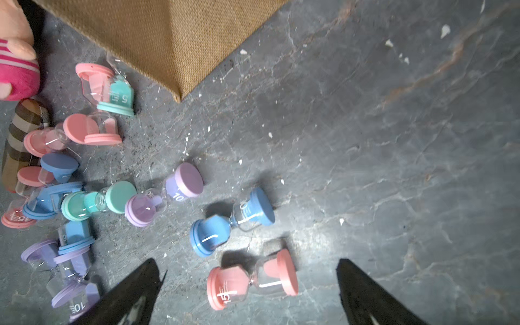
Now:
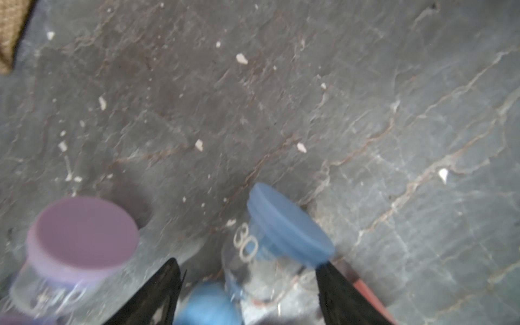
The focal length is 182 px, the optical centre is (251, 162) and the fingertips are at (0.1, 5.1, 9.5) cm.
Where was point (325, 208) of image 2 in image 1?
[283, 212]
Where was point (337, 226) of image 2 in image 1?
[286, 222]
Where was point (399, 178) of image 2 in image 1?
[321, 214]
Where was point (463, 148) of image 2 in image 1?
[354, 213]
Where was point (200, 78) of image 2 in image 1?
[251, 135]
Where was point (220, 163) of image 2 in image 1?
[246, 173]
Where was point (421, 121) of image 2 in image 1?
[338, 193]
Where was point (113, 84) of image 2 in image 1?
[216, 123]
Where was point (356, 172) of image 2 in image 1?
[302, 203]
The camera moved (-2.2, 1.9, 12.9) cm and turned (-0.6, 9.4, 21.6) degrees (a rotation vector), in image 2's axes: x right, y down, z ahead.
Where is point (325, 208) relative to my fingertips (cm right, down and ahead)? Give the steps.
In image 1: (283, 212)
Lens distortion: small
Without the rotation = (283, 212) rotated by (0.6, -9.4, -21.6) degrees = (269, 199)
Parallax in x = 269 - 325 = -56 px
Pixels from centre = 269 - 251 = 18 px
Depth = (focal length * move right - pixels from centre * move ahead) / parallax = (182 * (-2.2) - 18 * 12.9) / (-56) = (-400.4 - 232.2) / (-56) = -632.6 / (-56) = 11.3 cm
Right of the camera ≈ 4.6 cm
Down from the camera ≈ 2.6 cm
Offset = (right, down, depth) - fingertips = (4.6, 2.6, 11.3) - (0.1, 5.1, 9.5) = (4.5, -2.5, 1.8) cm
Is that point where the fingertips would close? no
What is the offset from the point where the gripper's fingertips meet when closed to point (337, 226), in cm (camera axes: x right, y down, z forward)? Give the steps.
In image 1: (286, 222)
Lens distortion: small
Without the rotation = (286, 222) rotated by (0.6, -9.4, -21.6) degrees = (275, 207)
Parallax in x = 275 - 337 = -62 px
Pixels from centre = 275 - 251 = 24 px
Depth = (focal length * move right - pixels from centre * move ahead) / parallax = (182 * (-2.2) - 24 * 12.9) / (-62) = (-400.4 - 309.6) / (-62) = -710 / (-62) = 11.5 cm
Right of the camera ≈ 5.4 cm
Down from the camera ≈ 3.8 cm
Offset = (right, down, depth) - fingertips = (5.4, 3.8, 11.5) - (0.1, 5.1, 9.5) = (5.3, -1.3, 2.0) cm
Is that point where the fingertips would close? no
